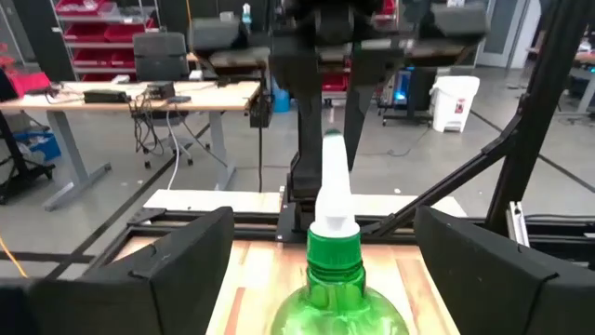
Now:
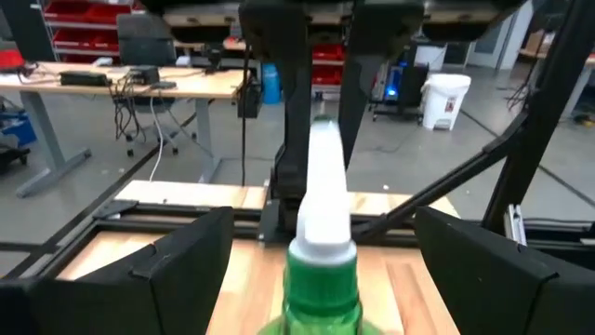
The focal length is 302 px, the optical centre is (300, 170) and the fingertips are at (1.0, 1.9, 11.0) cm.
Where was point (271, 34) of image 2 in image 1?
[291, 72]
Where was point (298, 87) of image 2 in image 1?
[313, 109]
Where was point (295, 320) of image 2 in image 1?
[315, 279]
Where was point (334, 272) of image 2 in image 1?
[342, 241]
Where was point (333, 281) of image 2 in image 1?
[342, 248]
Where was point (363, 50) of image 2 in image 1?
[359, 82]
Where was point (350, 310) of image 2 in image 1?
[356, 271]
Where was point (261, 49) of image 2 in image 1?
[284, 81]
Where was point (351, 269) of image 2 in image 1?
[356, 240]
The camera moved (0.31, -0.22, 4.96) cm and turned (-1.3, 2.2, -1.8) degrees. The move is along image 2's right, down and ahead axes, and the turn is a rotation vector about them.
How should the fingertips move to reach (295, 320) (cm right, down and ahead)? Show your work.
In image 1: (315, 279)
Lens distortion: small
Corrected for the turn = (315, 279) rotated by (1.3, -2.2, 1.8) degrees = (300, 271)
Parallax in y = 271 - 320 = -49 px
Pixels from centre = 271 - 170 = 101 px
Depth = (focal length · move down - pixels from centre · move ahead) / parallax = (302 · (-0.22) - 101 · 4.96) / (-49) = (-66.44 - 500.96) / (-49) = -567.4 / (-49) = 11.6 cm
Right of the camera = (x - centre x) · depth / focal length = (295 - 300) · 11.6 / 302 = -0.2 cm
Down from the camera = (y - centre y) · depth / focal length = (320 - 170) · 11.6 / 302 = 5.8 cm
From the fingertips = (right, down, depth) - fingertips = (-0.2, 5.8, 11.6) - (1.0, 1.9, 11.0) = (-1.2, 3.9, 0.6) cm
Between the fingers? no
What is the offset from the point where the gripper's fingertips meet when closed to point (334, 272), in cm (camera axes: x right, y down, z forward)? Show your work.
In image 1: (342, 241)
Lens distortion: small
Corrected for the turn = (342, 241) rotated by (1.3, -2.2, 1.8) degrees = (328, 235)
Parallax in y = 235 - 272 = -37 px
Pixels from centre = 235 - 170 = 65 px
Depth = (focal length · move down - pixels from centre · move ahead) / parallax = (302 · (-0.22) - 65 · 4.96) / (-37) = (-66.44 - 322.4) / (-37) = -388.84 / (-37) = 10.5 cm
Right of the camera = (x - centre x) · depth / focal length = (334 - 300) · 10.5 / 302 = 1.2 cm
Down from the camera = (y - centre y) · depth / focal length = (272 - 170) · 10.5 / 302 = 3.5 cm
From the fingertips = (right, down, depth) - fingertips = (1.2, 3.5, 10.5) - (1.0, 1.9, 11.0) = (0.2, 1.6, -0.5) cm
Between the fingers? maybe
